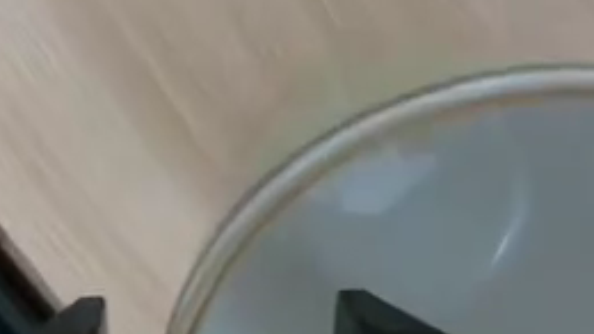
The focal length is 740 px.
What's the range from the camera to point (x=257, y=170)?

21.9 cm

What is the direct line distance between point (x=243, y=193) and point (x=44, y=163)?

6.1 cm

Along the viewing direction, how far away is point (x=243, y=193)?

22.0 cm

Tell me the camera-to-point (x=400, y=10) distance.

20.8 cm

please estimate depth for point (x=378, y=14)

20.9 cm

